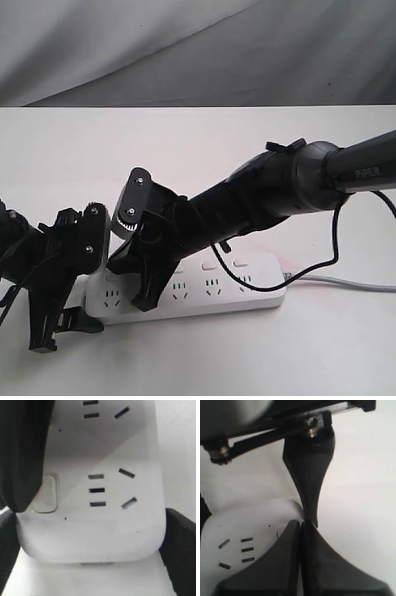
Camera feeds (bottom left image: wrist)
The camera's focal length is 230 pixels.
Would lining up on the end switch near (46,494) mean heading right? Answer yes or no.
no
